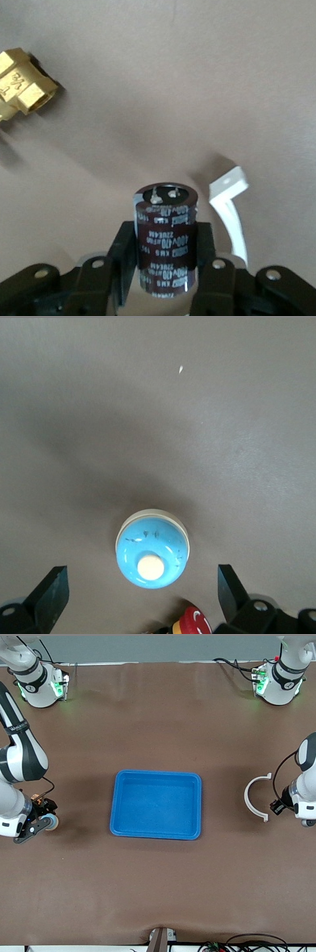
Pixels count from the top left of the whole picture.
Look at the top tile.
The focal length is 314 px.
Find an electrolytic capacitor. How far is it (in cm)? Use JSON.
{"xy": [164, 236], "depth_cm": 13.8}
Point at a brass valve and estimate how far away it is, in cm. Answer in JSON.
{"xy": [13, 89], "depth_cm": 18.4}
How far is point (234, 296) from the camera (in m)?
0.103
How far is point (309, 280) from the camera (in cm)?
23.7
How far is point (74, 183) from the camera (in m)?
0.222
